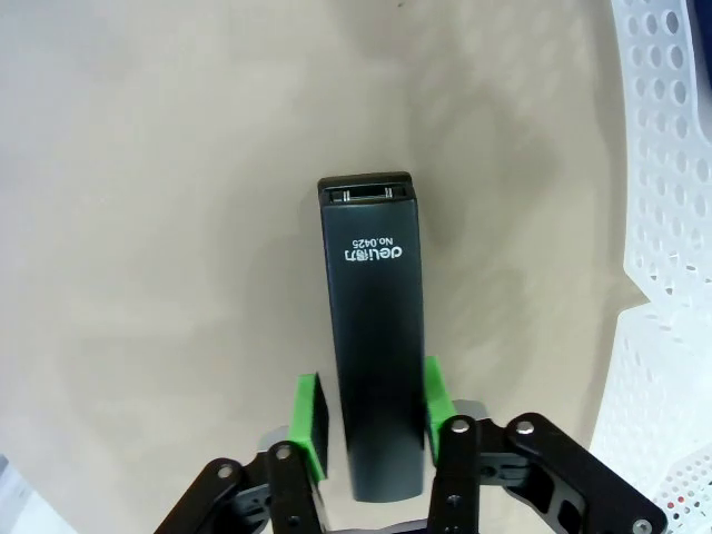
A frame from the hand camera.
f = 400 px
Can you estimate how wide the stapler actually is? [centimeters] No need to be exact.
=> Best guess: 3cm.
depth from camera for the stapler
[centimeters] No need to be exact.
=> Approximately 13cm.
